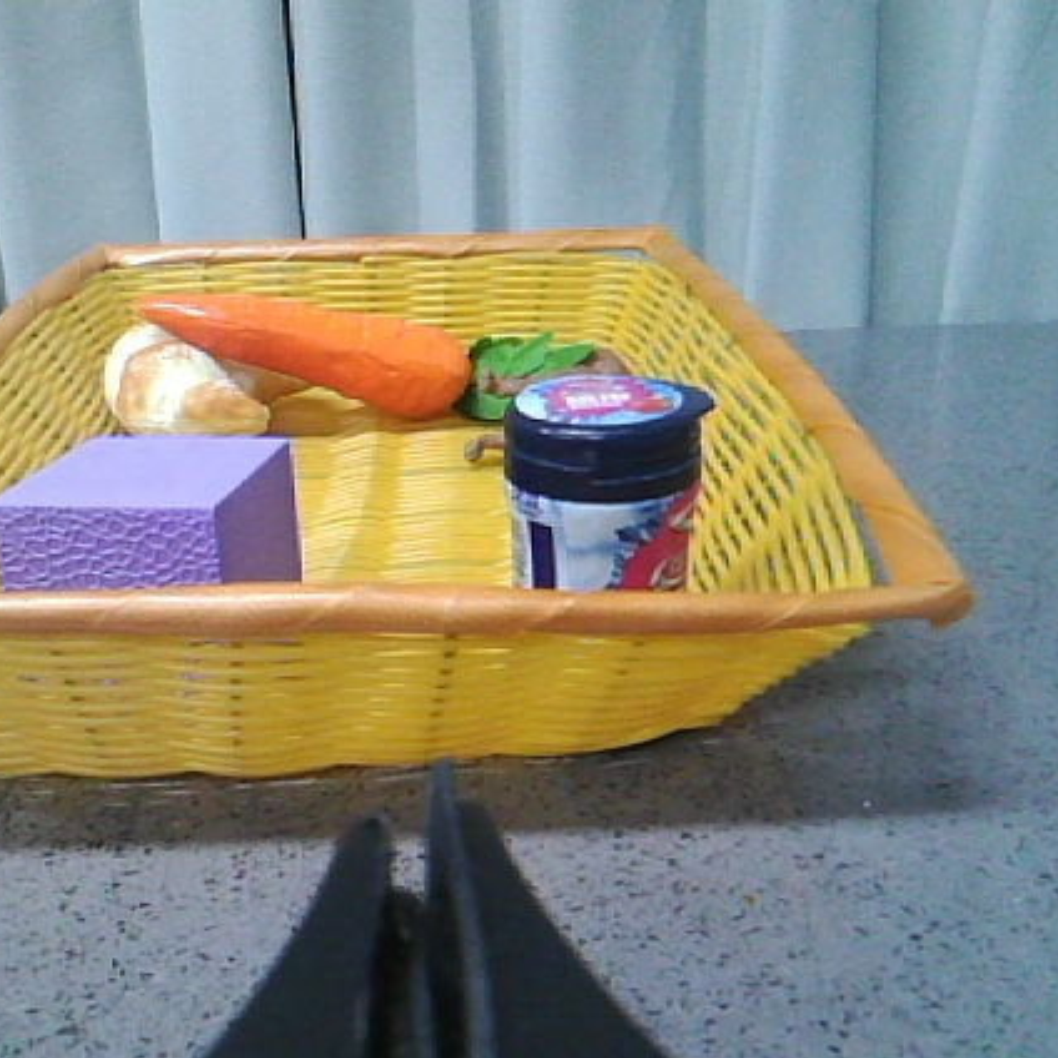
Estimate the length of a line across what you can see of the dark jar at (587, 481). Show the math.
Actual size ≈ 4.6 cm
Edges: (506, 471), (699, 496)
Size in the image = √((699 - 506)² + (496 - 471)²) = 195 px
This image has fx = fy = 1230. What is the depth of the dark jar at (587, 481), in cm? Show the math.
Depth = focal length · actual size / size in the image = 1230 · 4.6 / 195 = 29.0 cm
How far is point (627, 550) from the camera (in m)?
0.288
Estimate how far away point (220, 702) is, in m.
0.269
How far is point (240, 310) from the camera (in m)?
0.503
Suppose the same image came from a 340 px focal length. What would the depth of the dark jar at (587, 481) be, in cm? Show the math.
Depth = focal length · actual size / size in the image = 340 · 4.6 / 195 = 8.0 cm
